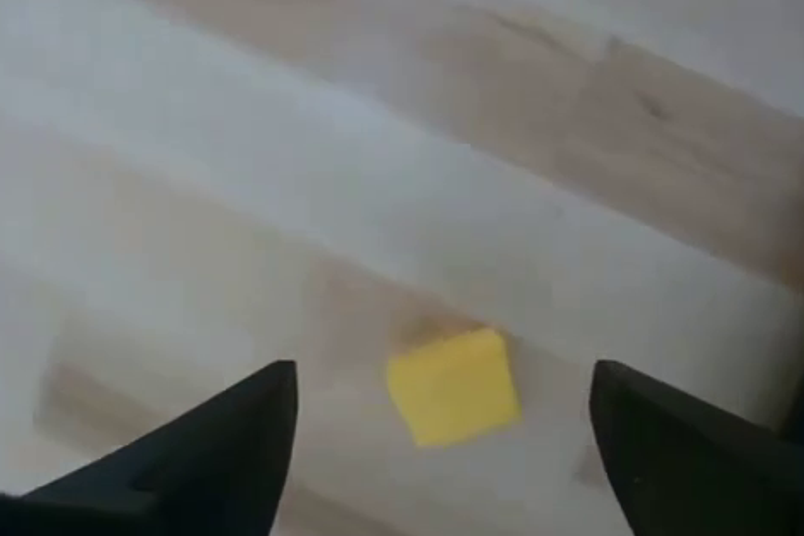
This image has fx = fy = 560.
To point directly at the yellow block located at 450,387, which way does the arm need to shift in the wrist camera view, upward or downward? Down
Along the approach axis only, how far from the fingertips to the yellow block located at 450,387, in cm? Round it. 4 cm
